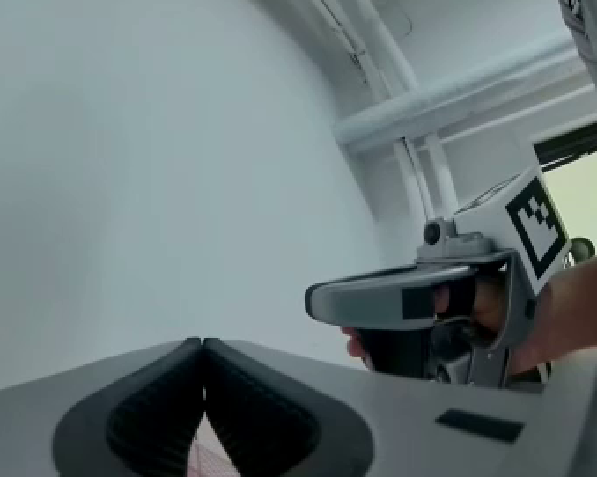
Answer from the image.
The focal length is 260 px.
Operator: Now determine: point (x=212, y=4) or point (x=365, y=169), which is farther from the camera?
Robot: That's point (x=365, y=169).
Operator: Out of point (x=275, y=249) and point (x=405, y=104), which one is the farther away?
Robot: Farther: point (x=405, y=104)
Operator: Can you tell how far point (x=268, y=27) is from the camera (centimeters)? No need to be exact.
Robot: It's about 108 cm away.
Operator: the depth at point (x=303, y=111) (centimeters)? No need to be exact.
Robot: Maybe 117 cm.
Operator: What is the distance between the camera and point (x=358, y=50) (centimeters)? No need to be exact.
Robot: Maybe 158 cm.
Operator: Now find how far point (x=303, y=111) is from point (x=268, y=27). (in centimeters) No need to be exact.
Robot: About 47 cm.
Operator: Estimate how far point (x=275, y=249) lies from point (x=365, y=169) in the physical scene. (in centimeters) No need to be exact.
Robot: It's about 131 cm.
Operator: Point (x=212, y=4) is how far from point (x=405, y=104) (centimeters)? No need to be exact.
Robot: I get 101 cm.
